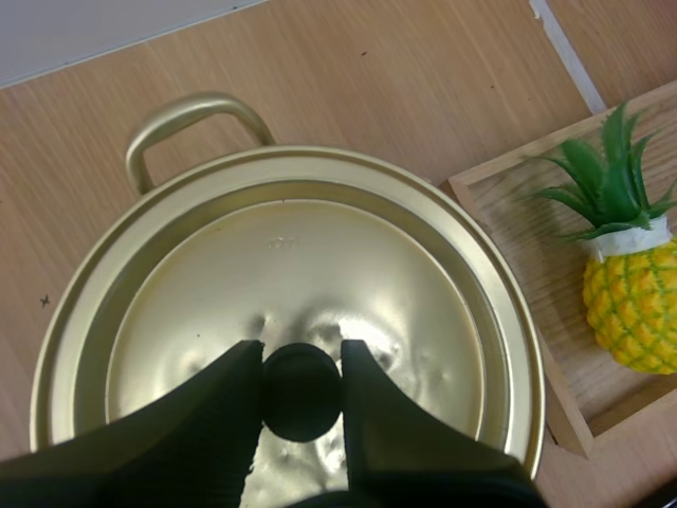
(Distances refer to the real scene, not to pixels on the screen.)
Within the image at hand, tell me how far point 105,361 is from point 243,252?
61 millimetres

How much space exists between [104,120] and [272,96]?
0.304 ft

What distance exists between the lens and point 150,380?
5.74 inches

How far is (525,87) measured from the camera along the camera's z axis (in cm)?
26.1

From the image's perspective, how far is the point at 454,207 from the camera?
0.162 metres

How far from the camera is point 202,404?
8.0 centimetres

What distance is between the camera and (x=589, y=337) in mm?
232

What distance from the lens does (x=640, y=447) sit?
23.4 centimetres

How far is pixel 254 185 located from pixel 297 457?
0.318 feet

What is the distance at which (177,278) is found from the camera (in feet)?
0.496

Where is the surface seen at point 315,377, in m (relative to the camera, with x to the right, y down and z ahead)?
(-0.009, 0.035, 0.117)

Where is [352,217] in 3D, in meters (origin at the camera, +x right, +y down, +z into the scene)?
(0.003, -0.014, 0.163)

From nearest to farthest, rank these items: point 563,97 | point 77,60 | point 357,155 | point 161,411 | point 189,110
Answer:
point 161,411 < point 189,110 < point 357,155 < point 77,60 < point 563,97

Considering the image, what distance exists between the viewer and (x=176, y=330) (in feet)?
0.488

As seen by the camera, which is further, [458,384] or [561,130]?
[561,130]

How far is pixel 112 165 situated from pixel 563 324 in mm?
264

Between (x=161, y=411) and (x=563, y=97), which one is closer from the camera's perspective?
(x=161, y=411)

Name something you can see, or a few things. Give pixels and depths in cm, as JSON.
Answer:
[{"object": "knob", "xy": [302, 397], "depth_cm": 11.7}]
